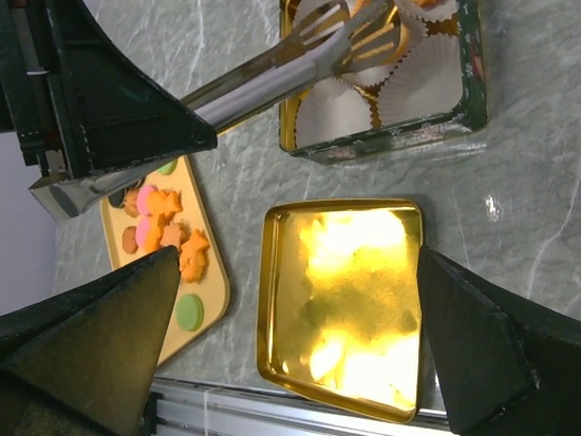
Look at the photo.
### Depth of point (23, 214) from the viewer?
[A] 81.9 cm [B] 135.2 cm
[A]

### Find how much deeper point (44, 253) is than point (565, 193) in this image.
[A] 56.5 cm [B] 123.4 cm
[A]

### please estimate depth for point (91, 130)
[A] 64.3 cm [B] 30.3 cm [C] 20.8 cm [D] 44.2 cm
[C]

